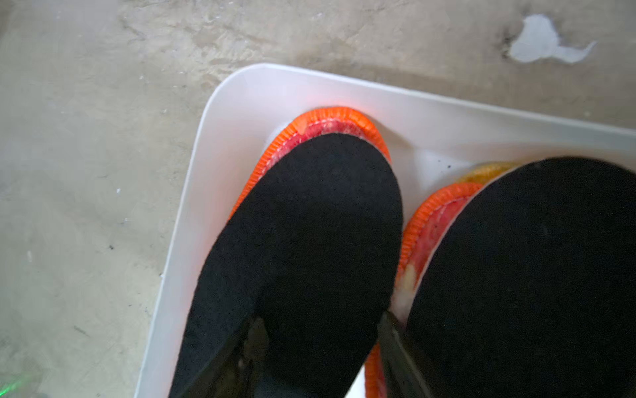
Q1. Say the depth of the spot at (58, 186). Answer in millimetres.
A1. Approximately 171 mm.

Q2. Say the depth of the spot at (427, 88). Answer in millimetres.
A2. Approximately 113 mm.

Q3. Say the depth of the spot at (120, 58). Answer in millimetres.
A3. Approximately 159 mm.

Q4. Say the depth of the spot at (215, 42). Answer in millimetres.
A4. Approximately 141 mm.

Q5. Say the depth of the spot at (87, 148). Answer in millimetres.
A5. Approximately 165 mm.

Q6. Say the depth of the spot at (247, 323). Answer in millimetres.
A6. Approximately 85 mm.

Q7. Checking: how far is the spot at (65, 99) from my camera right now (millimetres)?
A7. Approximately 171 mm.

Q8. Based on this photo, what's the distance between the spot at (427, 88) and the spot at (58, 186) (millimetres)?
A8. Approximately 266 mm.

